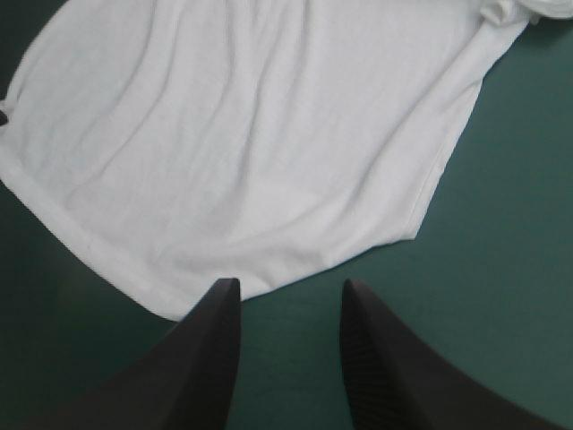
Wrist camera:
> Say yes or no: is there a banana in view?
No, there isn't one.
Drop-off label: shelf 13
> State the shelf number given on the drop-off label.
The drop-off label gives shelf 13.
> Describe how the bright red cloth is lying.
The cloth is white, lying loosely with soft folds.
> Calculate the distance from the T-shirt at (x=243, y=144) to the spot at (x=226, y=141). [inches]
0.6 inches.
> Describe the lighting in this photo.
Dim, with a dark lower edge.
